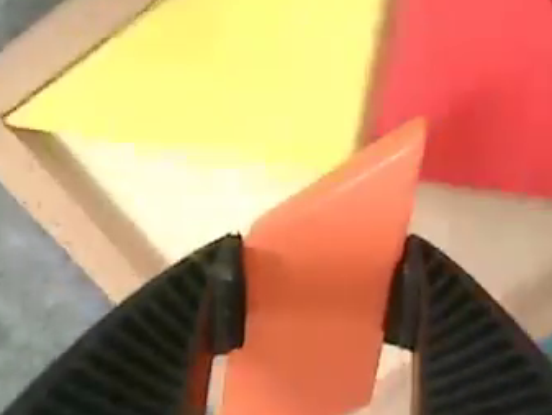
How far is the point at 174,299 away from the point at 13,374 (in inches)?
3.63

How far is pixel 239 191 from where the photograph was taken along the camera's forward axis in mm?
162

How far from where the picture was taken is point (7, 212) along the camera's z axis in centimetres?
16.6

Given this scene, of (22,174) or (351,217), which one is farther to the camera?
(22,174)

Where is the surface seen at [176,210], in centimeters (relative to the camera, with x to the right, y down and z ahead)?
(-2.2, 0.1, 16.4)

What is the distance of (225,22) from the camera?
141 mm

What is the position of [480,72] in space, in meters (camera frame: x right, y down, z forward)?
(0.041, -0.027, 0.143)

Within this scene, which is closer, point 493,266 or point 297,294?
point 297,294

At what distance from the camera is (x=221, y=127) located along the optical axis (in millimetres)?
150

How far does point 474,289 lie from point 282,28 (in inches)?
2.49

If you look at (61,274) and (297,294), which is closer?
(297,294)

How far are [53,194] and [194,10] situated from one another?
50 millimetres

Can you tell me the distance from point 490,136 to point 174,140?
65mm

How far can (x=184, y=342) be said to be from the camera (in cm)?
10.0

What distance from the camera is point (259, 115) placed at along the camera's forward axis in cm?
14.9

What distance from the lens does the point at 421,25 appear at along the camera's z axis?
0.140 meters

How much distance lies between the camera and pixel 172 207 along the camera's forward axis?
0.163 m

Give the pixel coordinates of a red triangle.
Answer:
(482, 76)

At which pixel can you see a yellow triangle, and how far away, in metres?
(235, 43), 0.143 metres
